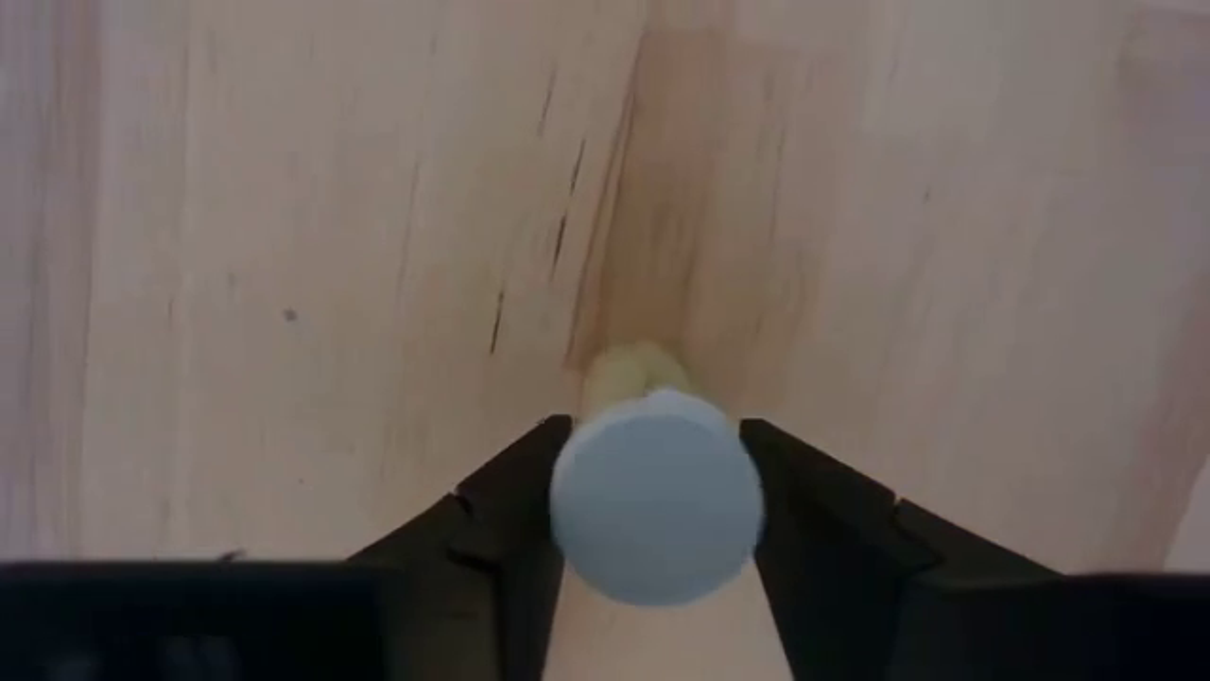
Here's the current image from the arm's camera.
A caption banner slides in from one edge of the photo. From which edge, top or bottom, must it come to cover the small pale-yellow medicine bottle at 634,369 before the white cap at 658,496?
top

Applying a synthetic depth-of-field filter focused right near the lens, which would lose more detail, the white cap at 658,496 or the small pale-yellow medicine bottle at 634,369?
the small pale-yellow medicine bottle

